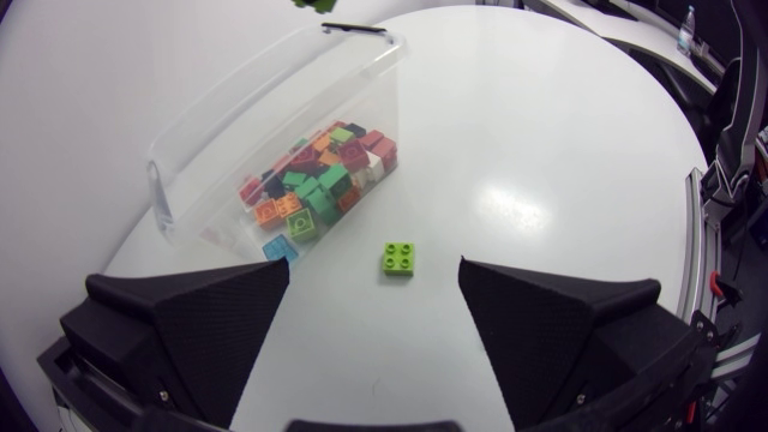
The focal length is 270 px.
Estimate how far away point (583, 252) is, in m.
0.25
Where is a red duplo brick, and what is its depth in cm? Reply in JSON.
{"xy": [353, 155], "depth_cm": 28.8}
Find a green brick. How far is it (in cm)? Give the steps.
Pixel: (399, 251)
Edges: (397, 274), (399, 242)
Apparent span = √((399 - 397)² + (274 - 242)²) = 32 px
Physical span ≈ 3.4 cm
Distance from the camera = focal length · physical span / apparent span = 270 · 3.4 / 32 = 28.7 cm
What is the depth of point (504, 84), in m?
0.44
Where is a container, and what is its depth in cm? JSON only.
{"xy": [270, 157], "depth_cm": 18.8}
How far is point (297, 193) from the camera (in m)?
0.25
